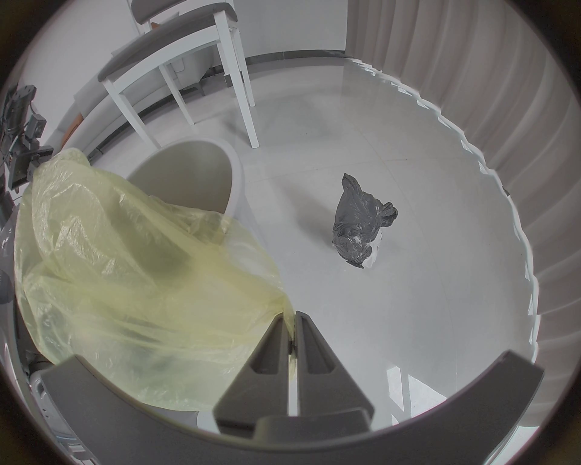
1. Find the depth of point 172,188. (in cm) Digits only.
22.0
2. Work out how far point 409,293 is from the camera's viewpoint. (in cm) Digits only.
28.8
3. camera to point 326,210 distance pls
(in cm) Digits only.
38.3
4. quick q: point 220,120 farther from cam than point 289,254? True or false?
true
